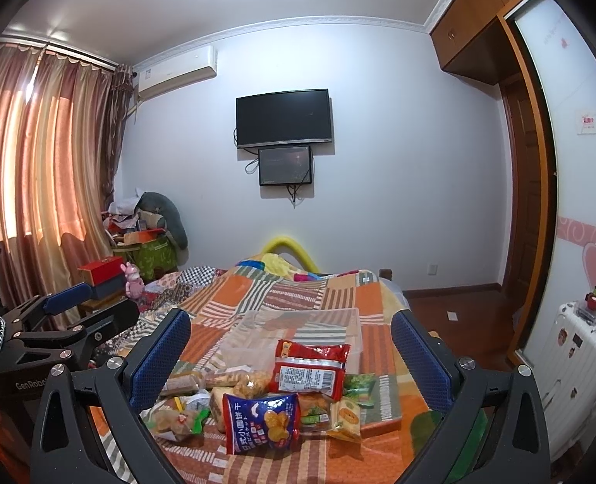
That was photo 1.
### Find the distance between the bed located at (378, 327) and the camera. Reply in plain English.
Depth: 507 mm.

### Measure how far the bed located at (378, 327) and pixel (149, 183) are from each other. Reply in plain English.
Approximately 2182 mm.

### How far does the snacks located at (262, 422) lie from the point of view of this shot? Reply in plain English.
Somewhere near 218 mm.

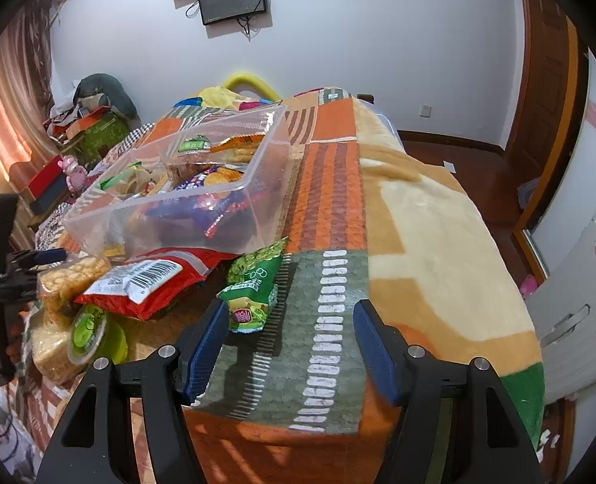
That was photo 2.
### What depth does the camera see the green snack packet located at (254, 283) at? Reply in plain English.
128 mm from the camera.

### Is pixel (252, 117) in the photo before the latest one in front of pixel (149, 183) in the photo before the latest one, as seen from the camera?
Yes.

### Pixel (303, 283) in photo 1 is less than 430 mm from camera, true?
No.

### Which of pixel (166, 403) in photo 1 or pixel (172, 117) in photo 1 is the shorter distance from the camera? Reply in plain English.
The nearer one is pixel (166, 403) in photo 1.

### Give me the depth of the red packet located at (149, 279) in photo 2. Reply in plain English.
It's 111 mm away.

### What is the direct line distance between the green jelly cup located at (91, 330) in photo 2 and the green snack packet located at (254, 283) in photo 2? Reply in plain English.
Close to 127 mm.

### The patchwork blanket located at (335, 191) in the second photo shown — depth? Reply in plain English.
I'd say 209 mm.

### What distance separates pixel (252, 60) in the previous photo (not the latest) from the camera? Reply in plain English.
That's 1548 mm.

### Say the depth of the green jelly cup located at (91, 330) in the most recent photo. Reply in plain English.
Maybe 111 mm.

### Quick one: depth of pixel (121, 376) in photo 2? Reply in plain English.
It's about 56 mm away.

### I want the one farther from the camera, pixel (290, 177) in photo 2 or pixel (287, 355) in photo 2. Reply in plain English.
I'd go with pixel (290, 177) in photo 2.

